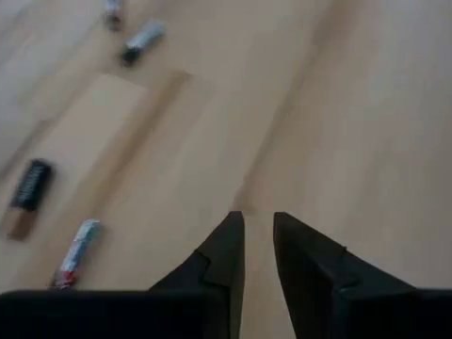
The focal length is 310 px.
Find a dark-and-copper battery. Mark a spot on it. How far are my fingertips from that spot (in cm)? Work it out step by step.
Where the fingertips would meet: at (258, 225), depth: about 11.0 cm
Dark-and-copper battery: at (30, 192), depth: about 17.8 cm
Ahead = object depth - fingertip depth = 17.8 - 11.0 = 6.8 cm
Right of the fingertips: about -12.7 cm
Down from the fingertips: about -0.7 cm
Distance = sqrt(ahead^2 + right^2 + down^2) = sqrt(6.8^2 + (-12.7)^2 + (-0.7)^2) = 14.4 cm
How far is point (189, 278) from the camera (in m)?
0.06
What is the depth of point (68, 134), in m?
0.21
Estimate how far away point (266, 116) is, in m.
0.21
